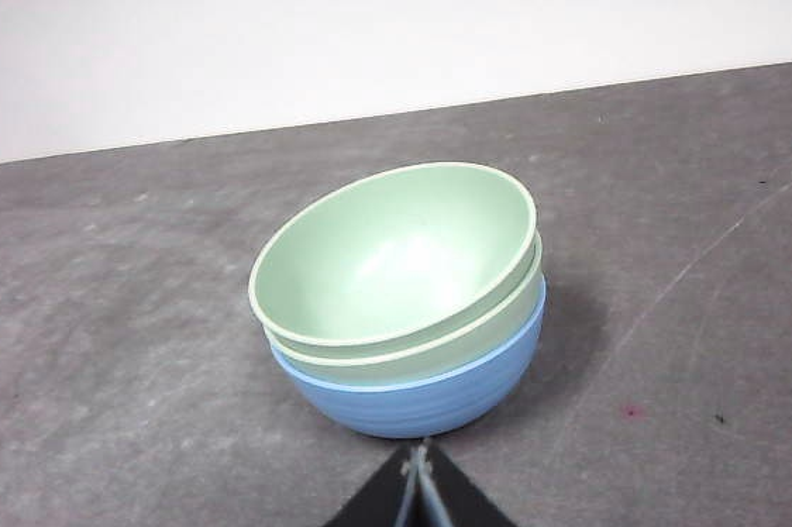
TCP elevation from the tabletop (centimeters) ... 12.0
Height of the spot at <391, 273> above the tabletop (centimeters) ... 3.6
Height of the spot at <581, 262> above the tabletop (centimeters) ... 0.0
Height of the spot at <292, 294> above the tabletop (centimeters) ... 6.1
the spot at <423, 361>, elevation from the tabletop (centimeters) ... 6.5
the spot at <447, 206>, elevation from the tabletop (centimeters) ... 7.4
